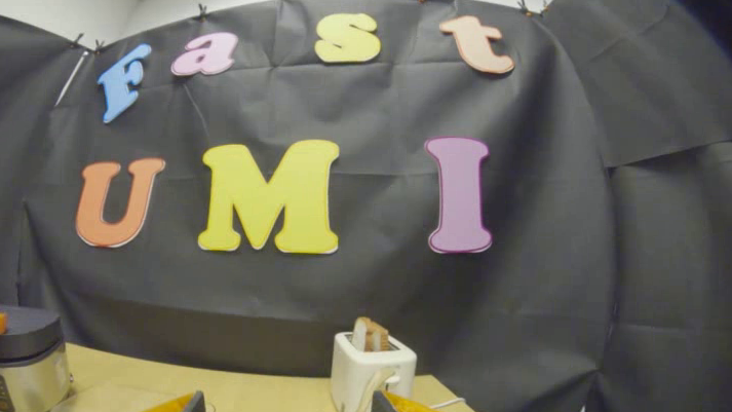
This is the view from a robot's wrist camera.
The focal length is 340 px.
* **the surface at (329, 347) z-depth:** 71.3 cm.
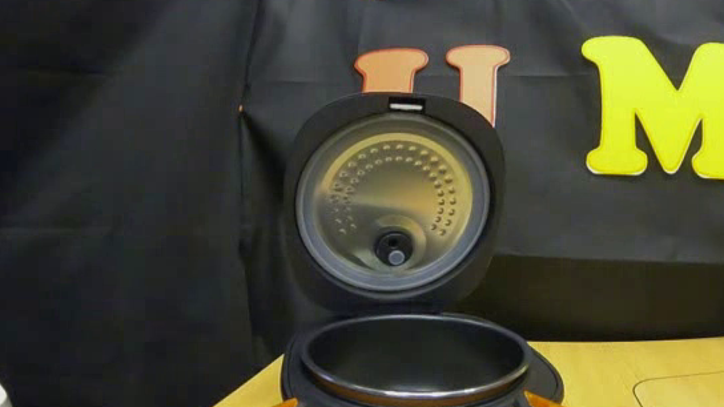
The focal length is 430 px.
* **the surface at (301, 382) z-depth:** 27.7 cm.
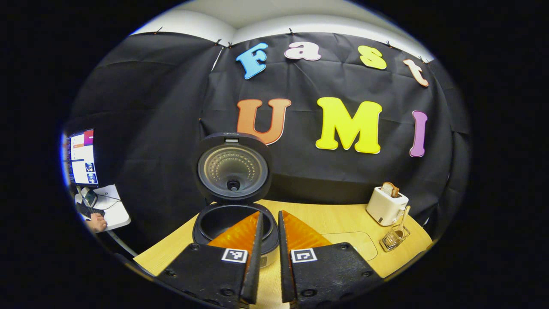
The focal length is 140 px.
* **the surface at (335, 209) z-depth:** 61.2 cm.
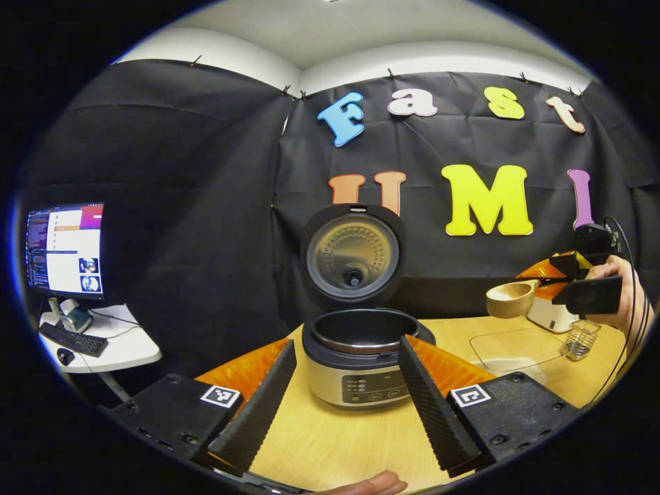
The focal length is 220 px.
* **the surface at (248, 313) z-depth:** 84.0 cm.
